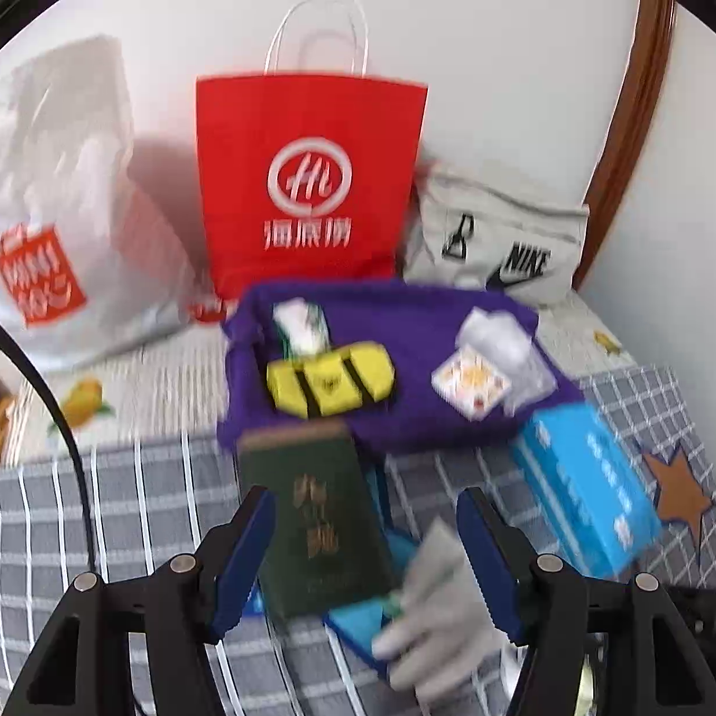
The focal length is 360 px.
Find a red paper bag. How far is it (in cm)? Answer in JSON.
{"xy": [305, 160], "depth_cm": 28.9}
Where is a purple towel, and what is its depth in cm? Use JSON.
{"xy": [415, 319], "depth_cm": 42.0}
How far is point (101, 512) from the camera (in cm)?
21.7
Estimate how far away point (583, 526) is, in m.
0.237
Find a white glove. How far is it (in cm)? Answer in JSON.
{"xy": [444, 633], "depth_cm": 18.4}
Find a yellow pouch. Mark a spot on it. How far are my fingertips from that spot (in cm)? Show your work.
Where the fingertips would meet: pixel (364, 495), depth: about 13.1 cm
Yellow pouch: pixel (350, 377), depth: about 32.1 cm
Ahead = object depth - fingertip depth = 32.1 - 13.1 = 19.0 cm
Right of the fingertips: about -1.3 cm
Down from the fingertips: about -5.7 cm
Total distance = sqrt(ahead^2 + right^2 + down^2) = sqrt(19.0^2 + (-1.3)^2 + (-5.7)^2) = 19.9 cm
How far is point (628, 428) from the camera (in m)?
0.372
